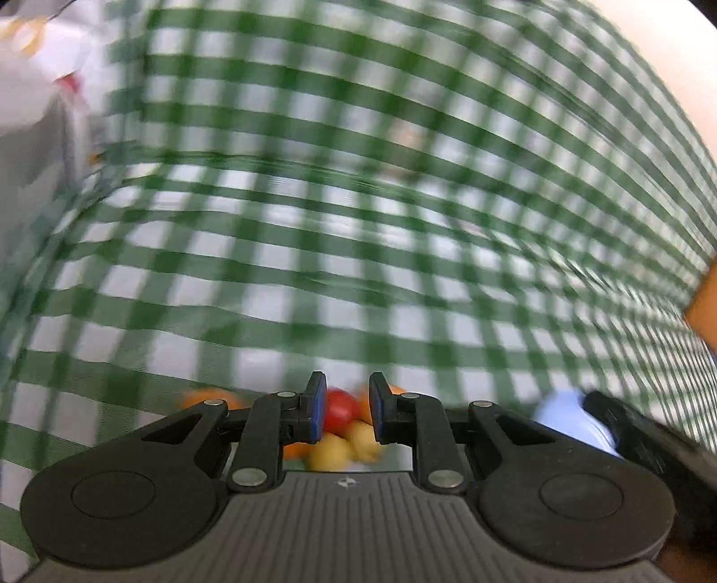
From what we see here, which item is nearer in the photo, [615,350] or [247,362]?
[247,362]

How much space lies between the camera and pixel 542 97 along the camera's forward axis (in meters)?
0.333

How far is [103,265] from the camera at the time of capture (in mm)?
217

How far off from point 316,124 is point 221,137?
0.111 meters

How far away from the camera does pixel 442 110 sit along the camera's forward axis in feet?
1.126

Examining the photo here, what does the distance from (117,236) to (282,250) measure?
0.515 feet

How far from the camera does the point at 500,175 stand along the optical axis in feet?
1.321

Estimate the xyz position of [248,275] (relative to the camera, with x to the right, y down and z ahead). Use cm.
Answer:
(-8.3, -2.0, 26.6)

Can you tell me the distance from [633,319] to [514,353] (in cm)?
40.9

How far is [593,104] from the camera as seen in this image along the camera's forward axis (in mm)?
331

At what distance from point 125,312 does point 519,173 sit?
48.5 centimetres

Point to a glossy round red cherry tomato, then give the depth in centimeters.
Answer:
(340, 406), 20.6 centimeters

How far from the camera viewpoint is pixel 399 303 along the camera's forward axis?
29.7 cm

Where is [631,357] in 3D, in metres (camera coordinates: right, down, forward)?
(0.448, 0.093, 0.382)

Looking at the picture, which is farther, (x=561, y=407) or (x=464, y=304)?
(x=464, y=304)

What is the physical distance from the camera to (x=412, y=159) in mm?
384

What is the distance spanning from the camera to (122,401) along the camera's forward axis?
0.551 ft
